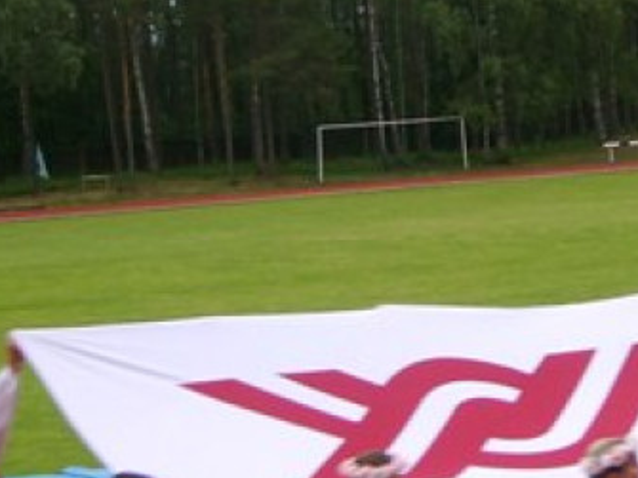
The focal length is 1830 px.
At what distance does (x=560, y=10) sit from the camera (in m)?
62.3

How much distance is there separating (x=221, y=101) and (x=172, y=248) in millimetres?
32999

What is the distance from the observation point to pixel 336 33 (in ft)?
212

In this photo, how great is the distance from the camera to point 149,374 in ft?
27.6

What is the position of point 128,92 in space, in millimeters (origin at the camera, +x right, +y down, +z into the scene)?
(-6981, -5377, 67029)

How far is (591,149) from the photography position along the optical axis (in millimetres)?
65701

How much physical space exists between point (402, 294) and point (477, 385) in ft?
52.1

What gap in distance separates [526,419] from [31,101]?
200 ft

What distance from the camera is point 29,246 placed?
37.2 metres

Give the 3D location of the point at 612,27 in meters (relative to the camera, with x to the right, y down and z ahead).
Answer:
(9.99, -7.20, 62.08)

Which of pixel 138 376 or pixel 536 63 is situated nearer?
pixel 138 376

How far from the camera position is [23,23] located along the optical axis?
175 feet

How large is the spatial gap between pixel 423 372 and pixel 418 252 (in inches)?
865

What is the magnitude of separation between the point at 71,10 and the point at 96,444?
53833 mm

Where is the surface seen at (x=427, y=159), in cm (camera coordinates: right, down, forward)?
(387, -285, 6496)

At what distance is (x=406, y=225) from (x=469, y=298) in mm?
13296

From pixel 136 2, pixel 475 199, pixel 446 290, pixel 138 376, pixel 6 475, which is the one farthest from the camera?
pixel 136 2

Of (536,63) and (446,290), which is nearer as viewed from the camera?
(446,290)

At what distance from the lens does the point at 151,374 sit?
842 centimetres

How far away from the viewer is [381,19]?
68856 mm

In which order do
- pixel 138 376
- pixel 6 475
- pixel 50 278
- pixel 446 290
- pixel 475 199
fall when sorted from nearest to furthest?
pixel 138 376, pixel 6 475, pixel 446 290, pixel 50 278, pixel 475 199

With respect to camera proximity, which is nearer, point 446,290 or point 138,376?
point 138,376

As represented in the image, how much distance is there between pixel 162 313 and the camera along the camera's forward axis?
23729 mm
